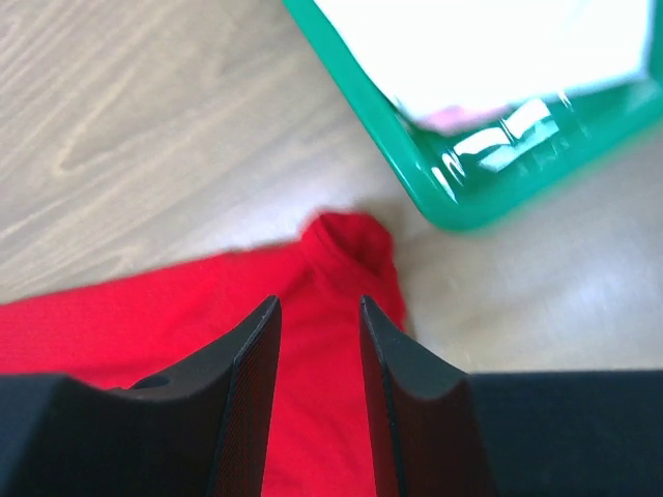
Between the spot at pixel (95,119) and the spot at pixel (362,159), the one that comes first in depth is the spot at pixel (362,159).
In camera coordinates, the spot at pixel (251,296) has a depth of 241 mm.
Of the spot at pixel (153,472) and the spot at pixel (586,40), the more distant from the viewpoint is the spot at pixel (586,40).
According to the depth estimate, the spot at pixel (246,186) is 235 mm from the camera.
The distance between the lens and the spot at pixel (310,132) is 219 mm.
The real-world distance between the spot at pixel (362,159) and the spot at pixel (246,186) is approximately 70 mm.
